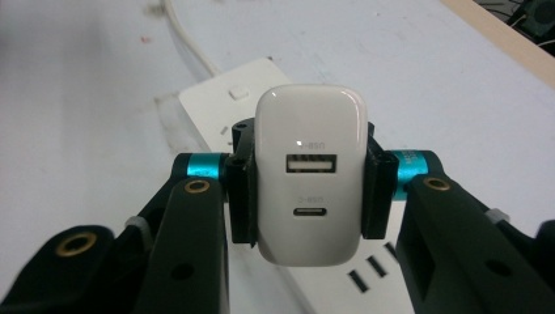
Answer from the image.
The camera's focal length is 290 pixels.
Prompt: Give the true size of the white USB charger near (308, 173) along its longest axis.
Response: 5.6 centimetres

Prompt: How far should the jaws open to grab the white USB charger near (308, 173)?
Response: 3.0 centimetres

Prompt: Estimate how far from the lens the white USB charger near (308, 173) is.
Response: 8.2 centimetres

